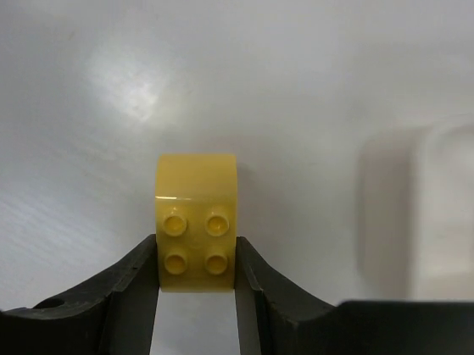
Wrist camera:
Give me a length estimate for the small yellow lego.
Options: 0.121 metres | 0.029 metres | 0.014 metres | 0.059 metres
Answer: 0.059 metres
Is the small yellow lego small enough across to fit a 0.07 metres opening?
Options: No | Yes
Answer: Yes
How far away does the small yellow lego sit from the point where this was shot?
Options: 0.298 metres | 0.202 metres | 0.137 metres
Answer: 0.137 metres
